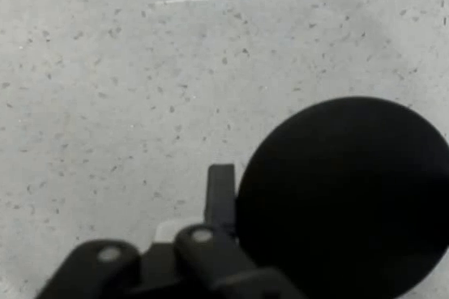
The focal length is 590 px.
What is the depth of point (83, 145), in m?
0.287
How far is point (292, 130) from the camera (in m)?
0.148
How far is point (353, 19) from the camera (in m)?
0.272
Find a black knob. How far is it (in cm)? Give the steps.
Location: (348, 130)
Endpoints: (266, 137), (439, 261)
Size in pixels = √((439 − 266)² + (261 − 137)²) = 213 px
Actual size ≈ 5.5 cm
Depth = focal length × actual size / size in pixels = 590 × 5.5 / 213 = 15.2 cm
